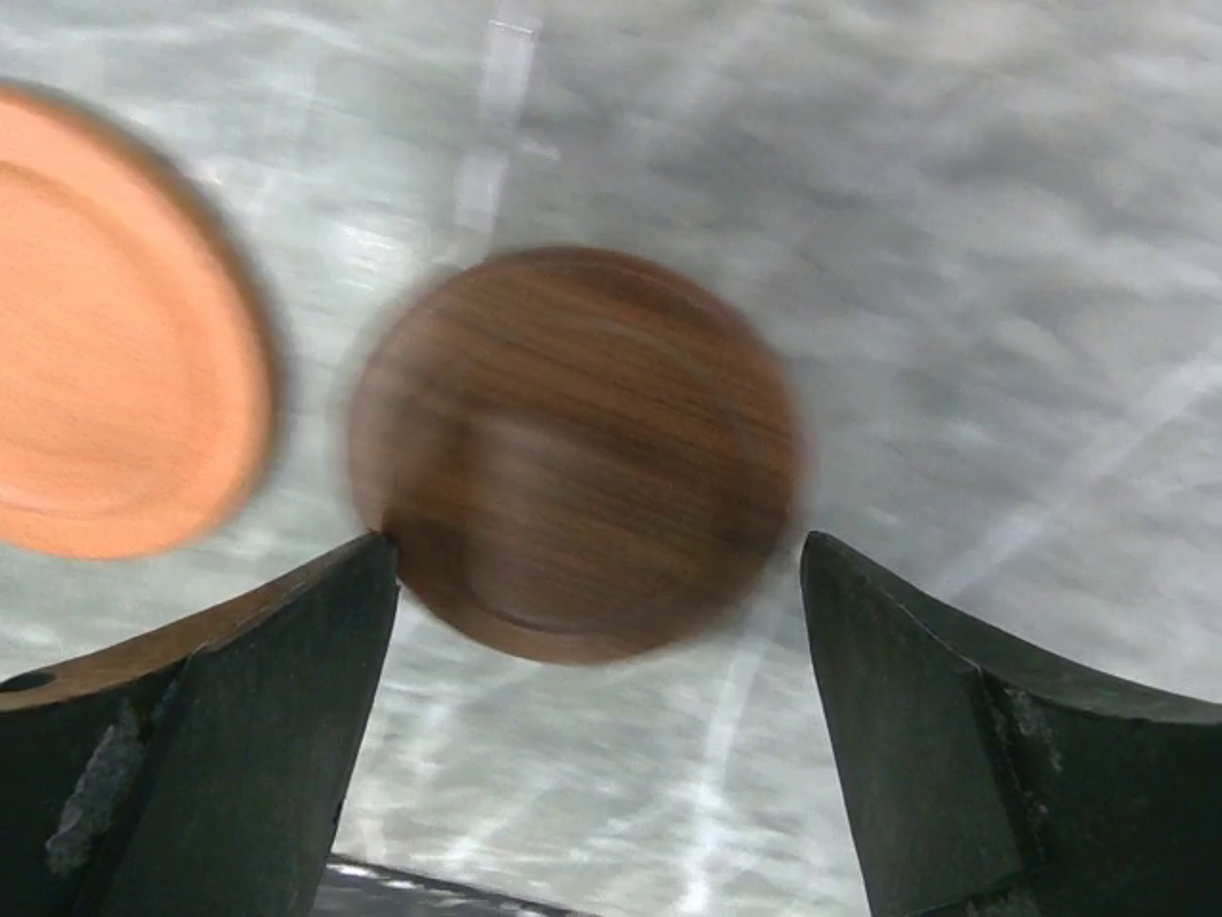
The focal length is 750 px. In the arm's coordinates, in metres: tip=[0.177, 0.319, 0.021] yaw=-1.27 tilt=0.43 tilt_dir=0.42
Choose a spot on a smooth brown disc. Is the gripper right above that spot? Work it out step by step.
Smooth brown disc: at (575, 463)
Spot straight below the gripper: (600, 537)
Error right in the image ≈ -0.004 m
Error up in the image ≈ 0.017 m
Image right, in the arm's axes = (cos(yaw), sin(yaw)) = (cos(-1.27), sin(-1.27)) = (0.296, -0.955)
Image up, in the arm's axes = (-sin(yaw), cos(yaw)) = (0.955, 0.296)
Move = error right × image right + error up × image up = -0.004 × (0.296, -0.955) + 0.017 × (0.955, 0.296) = (0.015, 0.009) m
New position = tip + move = (0.177, 0.319) + (0.015, 0.009) = (0.192, 0.328) m
Length of the move = √(0.015² + 0.009²) = 0.017 m
Lined up (within 0.02 m)? 0.017 < 0.02, so yes
